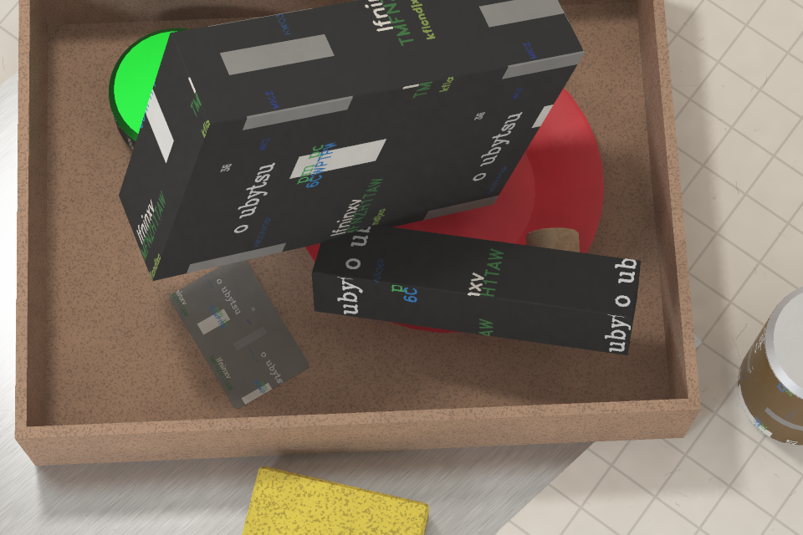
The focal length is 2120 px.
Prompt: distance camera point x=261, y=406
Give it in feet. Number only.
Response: 4.3

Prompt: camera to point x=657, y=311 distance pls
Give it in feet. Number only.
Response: 4.4

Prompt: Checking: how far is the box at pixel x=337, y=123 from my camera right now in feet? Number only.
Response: 3.7

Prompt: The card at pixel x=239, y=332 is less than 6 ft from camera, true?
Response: yes

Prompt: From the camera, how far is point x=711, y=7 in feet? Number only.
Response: 4.6

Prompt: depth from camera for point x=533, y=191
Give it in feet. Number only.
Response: 4.4

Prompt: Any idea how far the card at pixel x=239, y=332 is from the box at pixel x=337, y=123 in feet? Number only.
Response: 0.8

